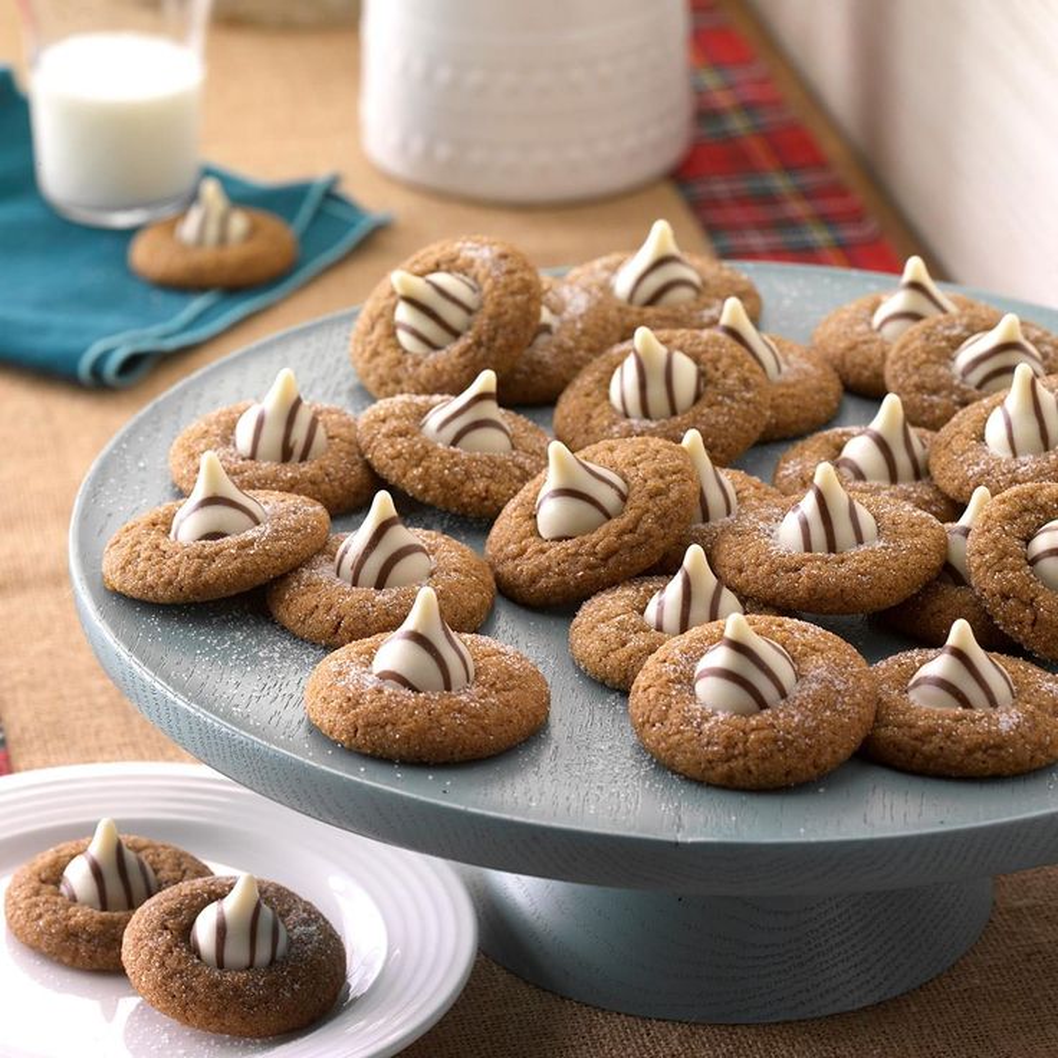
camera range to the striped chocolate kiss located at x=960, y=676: 628 millimetres
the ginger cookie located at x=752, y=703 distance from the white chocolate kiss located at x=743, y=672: 7 millimetres
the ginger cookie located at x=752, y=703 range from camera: 620 millimetres
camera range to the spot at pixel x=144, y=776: 748 millimetres
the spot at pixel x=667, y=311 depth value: 804 millimetres
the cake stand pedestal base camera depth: 696 millimetres
